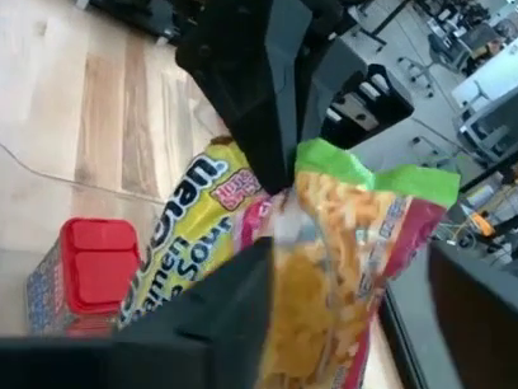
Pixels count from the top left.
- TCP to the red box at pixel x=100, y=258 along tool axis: 13.5 centimetres
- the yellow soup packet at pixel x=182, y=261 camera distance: 15.1 centimetres
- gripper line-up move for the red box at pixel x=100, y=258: 14.8 centimetres to the left and 8.1 centimetres down
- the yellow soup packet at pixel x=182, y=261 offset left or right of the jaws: 5.9 centimetres to the left
